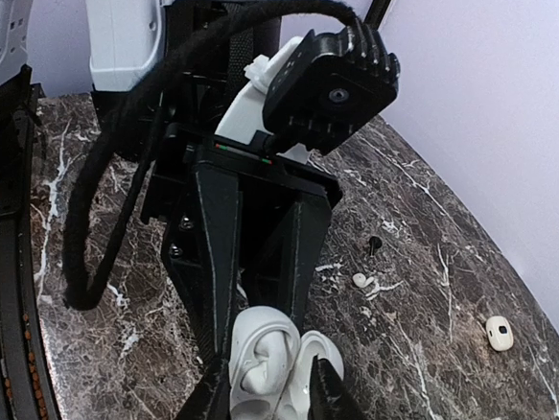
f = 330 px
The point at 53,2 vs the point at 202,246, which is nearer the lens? point at 202,246
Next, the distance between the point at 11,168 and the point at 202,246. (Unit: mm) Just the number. 360
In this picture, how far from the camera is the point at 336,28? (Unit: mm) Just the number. 708
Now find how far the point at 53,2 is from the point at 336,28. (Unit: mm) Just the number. 615
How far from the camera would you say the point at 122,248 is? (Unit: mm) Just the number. 314
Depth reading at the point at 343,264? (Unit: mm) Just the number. 396
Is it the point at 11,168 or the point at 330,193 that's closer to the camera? point at 330,193
